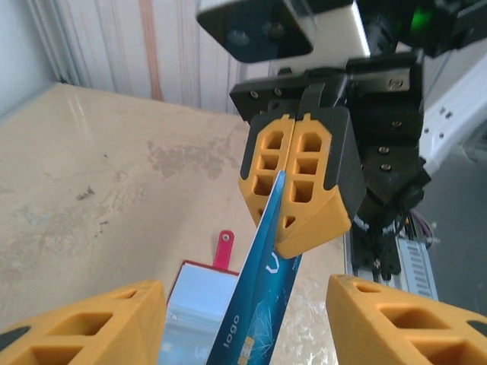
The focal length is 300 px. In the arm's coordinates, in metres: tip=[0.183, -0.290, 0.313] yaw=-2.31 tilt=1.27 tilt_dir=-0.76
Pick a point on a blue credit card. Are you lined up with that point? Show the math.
Blue credit card: pixel (246, 338)
Spot straight below the gripper: (237, 327)
Error right in the picture ≈ 0.004 m
Error up in the picture ≈ 0.000 m
Picture right, in the arm's axes = (cos(yaw), sin(yaw)) = (cos(-2.31), sin(-2.31)) = (-0.674, -0.739)
Picture up, in the arm's axes = (-sin(yaw), cos(yaw)) = (0.739, -0.674)
Move = error right × picture right + error up × picture up = 0.004 × (-0.674, -0.739) + 0.000 × (0.739, -0.674) = (-0.003, -0.003) m
Target = tip + move = (0.183, -0.290) + (-0.003, -0.003) = (0.180, -0.293) m
Distance to move = √((-0.003)² + (-0.003)²) = 0.004 m
Lined up (within 0.02 m)? 0.004 < 0.02, so yes
